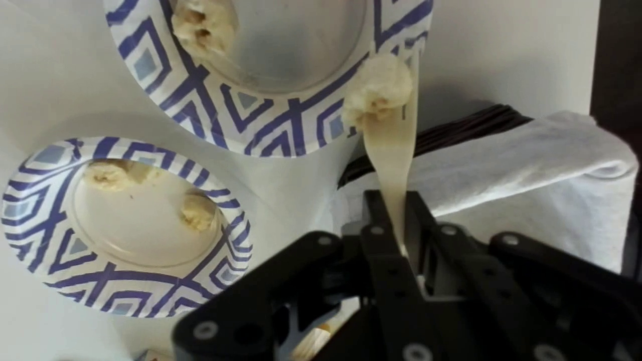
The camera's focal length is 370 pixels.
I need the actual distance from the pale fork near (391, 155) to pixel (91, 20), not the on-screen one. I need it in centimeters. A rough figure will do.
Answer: 17cm
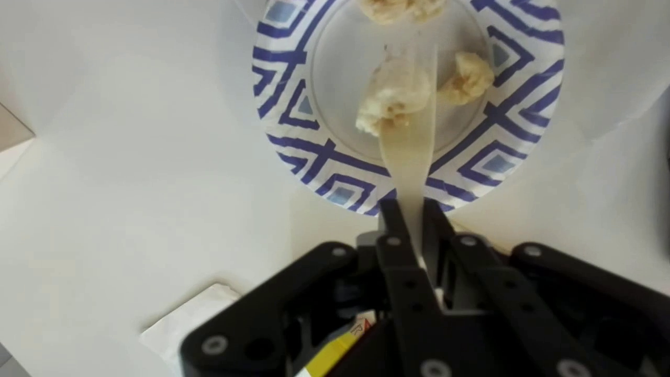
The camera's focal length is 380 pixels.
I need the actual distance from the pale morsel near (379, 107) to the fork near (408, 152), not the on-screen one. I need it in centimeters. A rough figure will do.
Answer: 3cm
